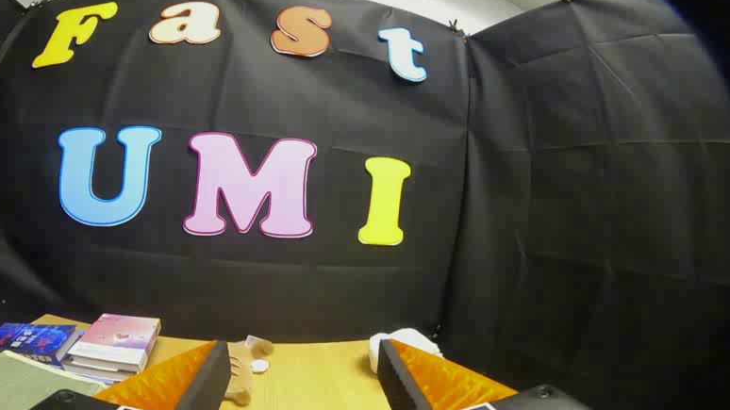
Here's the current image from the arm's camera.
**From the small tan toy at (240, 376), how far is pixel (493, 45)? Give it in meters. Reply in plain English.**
That's roughly 1.448 metres.

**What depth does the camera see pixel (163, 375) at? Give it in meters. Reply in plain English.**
Close to 0.083 metres.

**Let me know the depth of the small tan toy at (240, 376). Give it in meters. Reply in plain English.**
That's 0.464 metres.

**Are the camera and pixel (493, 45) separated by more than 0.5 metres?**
Yep

